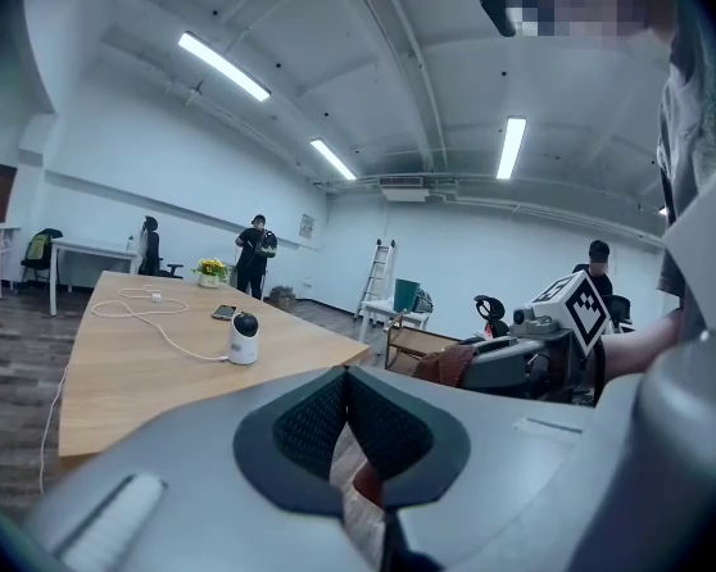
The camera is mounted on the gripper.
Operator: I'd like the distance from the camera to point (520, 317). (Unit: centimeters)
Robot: Its depth is about 20.1cm.
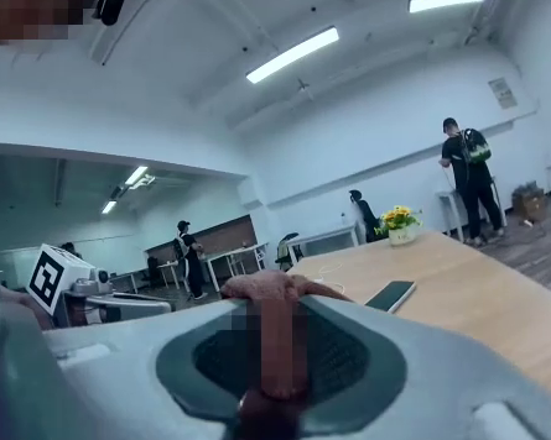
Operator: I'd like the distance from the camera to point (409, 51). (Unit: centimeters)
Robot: Its depth is about 188.0cm.
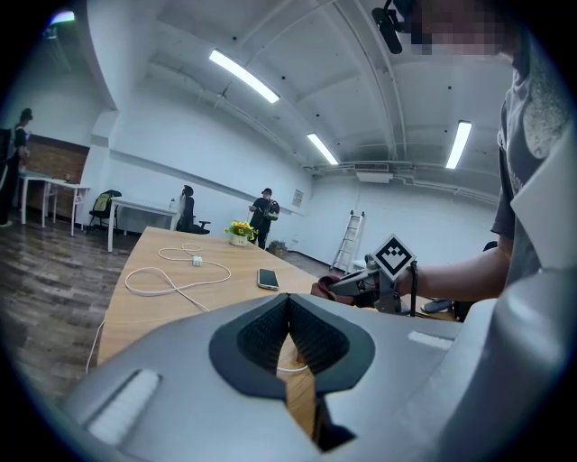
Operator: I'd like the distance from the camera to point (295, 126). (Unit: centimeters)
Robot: Its depth is about 280.8cm.
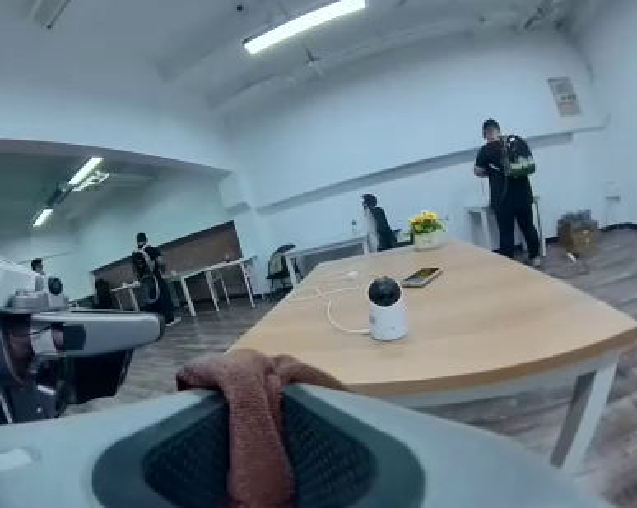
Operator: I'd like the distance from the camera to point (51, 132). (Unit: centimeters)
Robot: Its depth is about 107.4cm.
